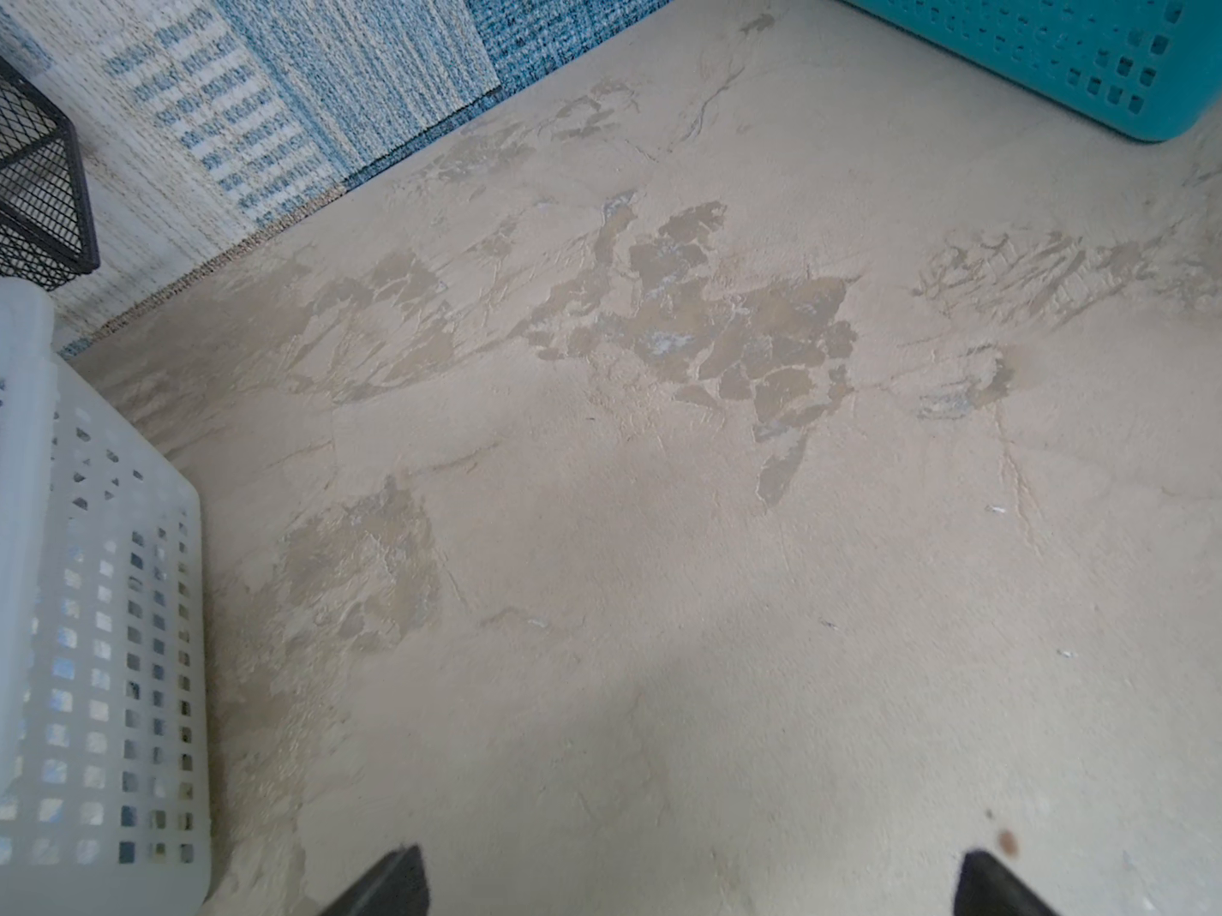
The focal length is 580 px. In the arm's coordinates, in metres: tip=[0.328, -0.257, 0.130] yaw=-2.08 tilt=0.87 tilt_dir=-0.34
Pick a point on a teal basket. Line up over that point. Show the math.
Teal basket: at (1136, 62)
Going straight down, the gripper lands at: (752, 785)
Error right in the image ~ 0.183 m
Error up in the image ~ 0.267 m
Image right, in the arm's axes = (cos(yaw), sin(yaw)) = (cos(-2.08), sin(-2.08)) = (-0.487, -0.873)
Image up, in the arm's axes = (-sin(yaw), cos(yaw)) = (0.873, -0.487)
Move = error right * image right + error up * image up = 0.183 * (-0.487, -0.873) + 0.267 * (0.873, -0.487) = (0.144, -0.290) m
New position = tip + move = (0.328, -0.257) + (0.144, -0.290) = (0.472, -0.547) m
Length of the move = sqrt(0.144**2 + (-0.290)**2) = 0.324 m
Lined up before the move (within 0.02 m)? 0.324 >= 0.02, so no
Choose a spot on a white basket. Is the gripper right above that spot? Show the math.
White basket: at (45, 511)
Going straight down, the gripper lands at: (752, 785)
Error right in the image ~ -0.206 m
Error up in the image ~ 0.075 m
Image right, in the arm's axes = (cos(yaw), sin(yaw)) = (cos(-2.08), sin(-2.08)) = (-0.487, -0.873)
Image up, in the arm's axes = (-sin(yaw), cos(yaw)) = (0.873, -0.487)
Move = error right * image right + error up * image up = -0.206 * (-0.487, -0.873) + 0.075 * (0.873, -0.487) = (0.166, 0.143) m
New position = tip + move = (0.328, -0.257) + (0.166, 0.143) = (0.494, -0.114) m
Length of the move = sqrt(0.166**2 + 0.143**2) = 0.219 m
Lined up (within 0.02 m)? 0.219 >= 0.02, so no
